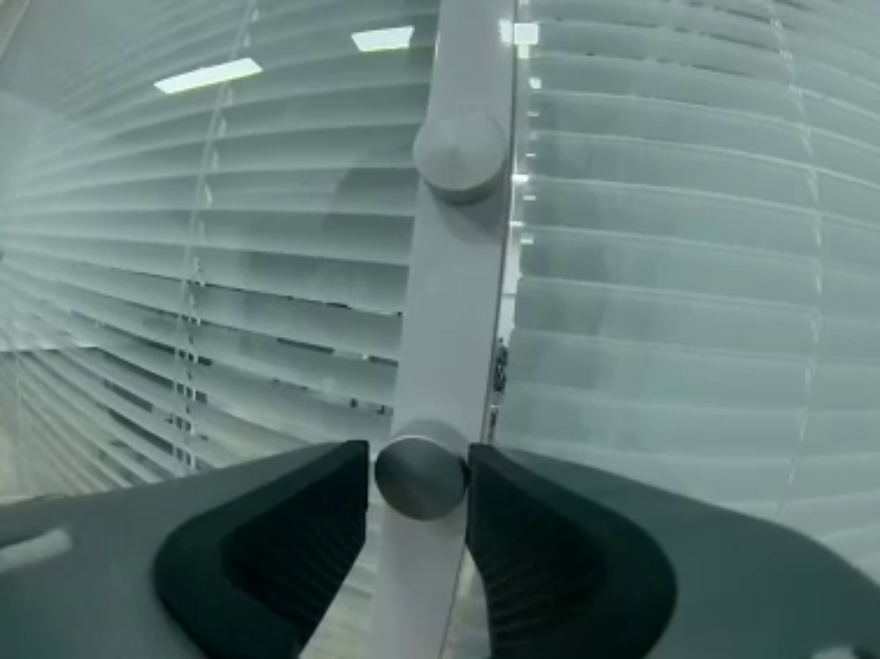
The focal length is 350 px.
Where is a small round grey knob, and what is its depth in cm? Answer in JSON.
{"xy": [459, 154], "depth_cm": 10.9}
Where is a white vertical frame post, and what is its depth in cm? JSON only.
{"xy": [450, 324], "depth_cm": 12.1}
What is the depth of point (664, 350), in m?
0.13
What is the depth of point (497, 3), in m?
0.12
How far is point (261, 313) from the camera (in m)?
0.18
